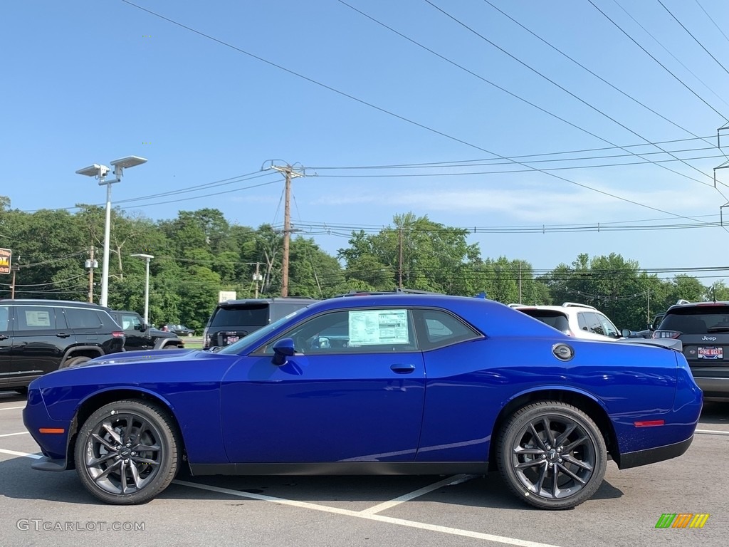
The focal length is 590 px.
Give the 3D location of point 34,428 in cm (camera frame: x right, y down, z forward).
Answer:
(-251, 118, 446)

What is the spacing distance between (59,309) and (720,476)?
10.6 metres

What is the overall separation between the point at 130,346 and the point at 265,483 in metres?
11.2

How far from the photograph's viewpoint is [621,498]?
183 inches

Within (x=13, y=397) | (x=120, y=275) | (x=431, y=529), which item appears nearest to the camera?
(x=431, y=529)

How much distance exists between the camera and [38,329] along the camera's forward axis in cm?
1052

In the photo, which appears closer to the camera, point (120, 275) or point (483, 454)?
point (483, 454)

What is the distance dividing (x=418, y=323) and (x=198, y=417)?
178cm

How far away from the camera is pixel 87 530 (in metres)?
3.86

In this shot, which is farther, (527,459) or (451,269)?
(451,269)

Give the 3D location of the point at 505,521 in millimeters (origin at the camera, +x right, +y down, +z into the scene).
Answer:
(971, 1709, 4047)

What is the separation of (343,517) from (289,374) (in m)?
1.06

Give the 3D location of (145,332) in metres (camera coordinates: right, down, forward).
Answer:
(-5.93, 1.61, 15.87)

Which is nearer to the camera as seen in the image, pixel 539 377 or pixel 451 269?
pixel 539 377

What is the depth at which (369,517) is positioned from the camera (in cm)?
409

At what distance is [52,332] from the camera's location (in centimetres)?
1067

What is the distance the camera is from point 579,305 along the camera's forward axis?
9523mm

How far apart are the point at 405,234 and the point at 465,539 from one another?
243ft

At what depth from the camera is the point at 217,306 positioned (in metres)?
10.7

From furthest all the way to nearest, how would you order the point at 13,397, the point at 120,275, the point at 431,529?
the point at 120,275
the point at 13,397
the point at 431,529

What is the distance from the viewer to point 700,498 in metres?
4.61

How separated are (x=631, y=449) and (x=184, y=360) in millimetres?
3447

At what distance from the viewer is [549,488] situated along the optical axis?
4320 mm
